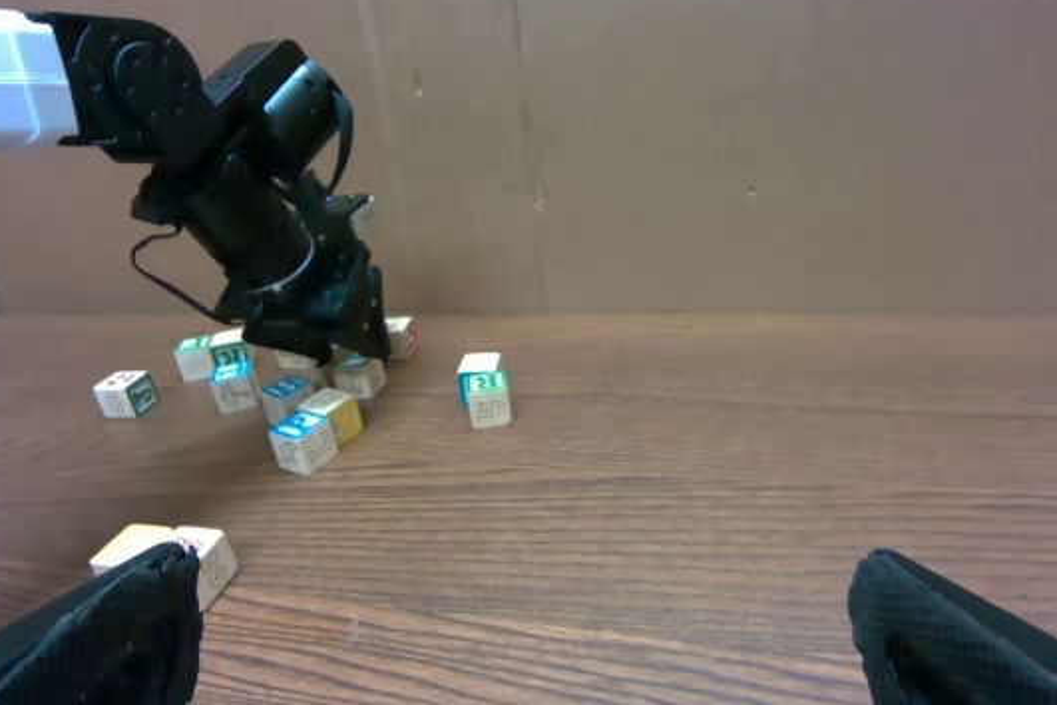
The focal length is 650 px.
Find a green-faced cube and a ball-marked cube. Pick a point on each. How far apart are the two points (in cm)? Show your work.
Green-faced cube: at (126, 393), depth: about 52.7 cm
Ball-marked cube: at (303, 439), depth: about 43.0 cm
Offset in the image plane: about 18.5 cm
Depth offset = 52.7 - 43.0 = 9.7 cm
Total distance = sqrt(offset in the image plane^2 + depth offset^2) = sqrt(18.5^2 + 9.7^2) = 20.9 cm
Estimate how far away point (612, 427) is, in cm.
46.1
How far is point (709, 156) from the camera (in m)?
0.56
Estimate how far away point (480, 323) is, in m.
0.65
